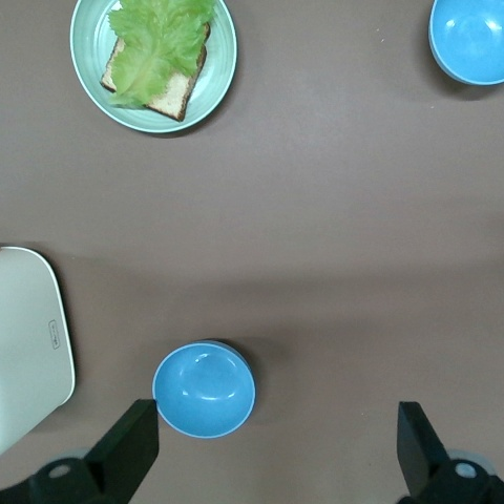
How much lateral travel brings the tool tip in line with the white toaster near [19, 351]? The left/right gap between the gripper fingers and the white toaster near [19, 351] measures 32.1 centimeters left.
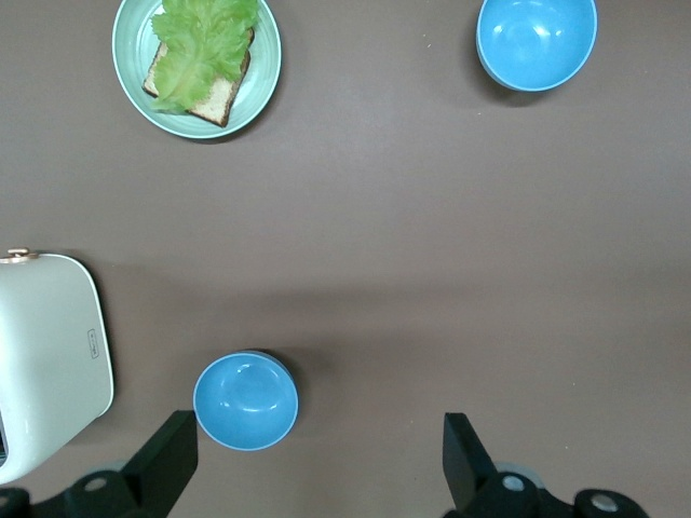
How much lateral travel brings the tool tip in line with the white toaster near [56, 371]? The left/right gap between the gripper fingers and the white toaster near [56, 371] measures 31.7 centimeters left.
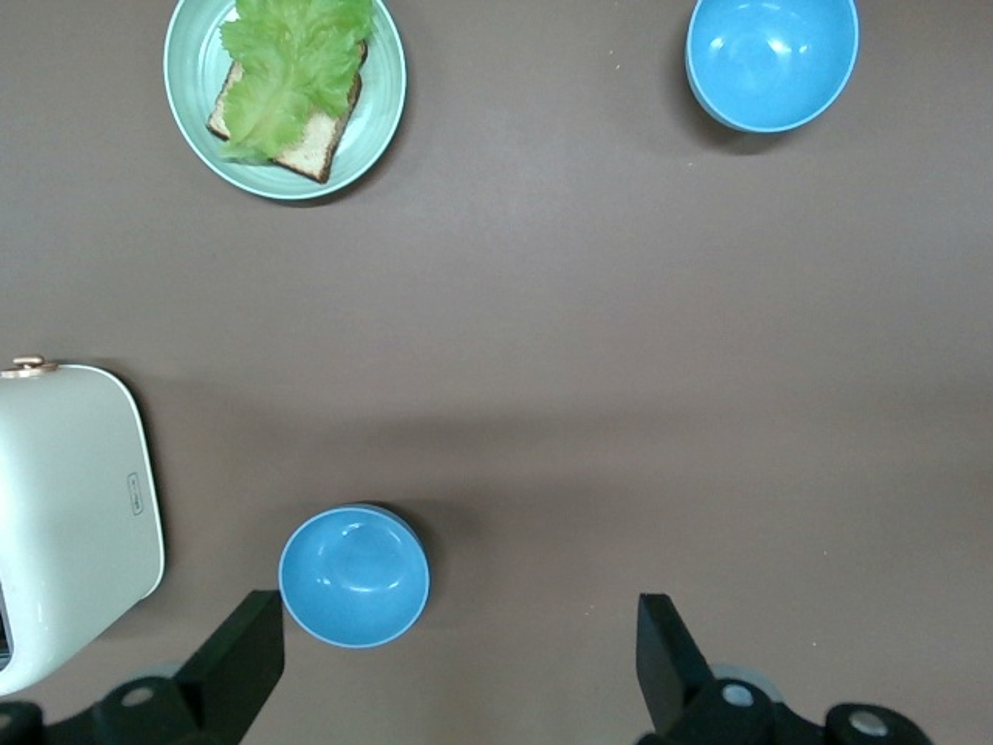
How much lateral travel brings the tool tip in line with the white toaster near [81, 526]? The left/right gap between the gripper fingers and the white toaster near [81, 526] measures 31.7 centimeters left.
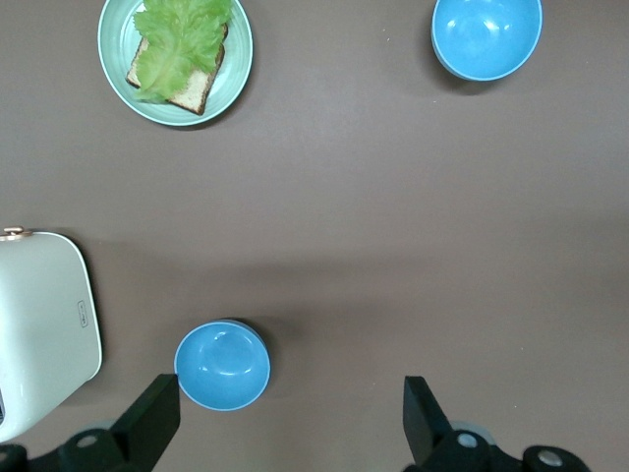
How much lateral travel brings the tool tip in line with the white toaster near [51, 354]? The left/right gap between the gripper fingers and the white toaster near [51, 354] measures 31.9 centimeters left.
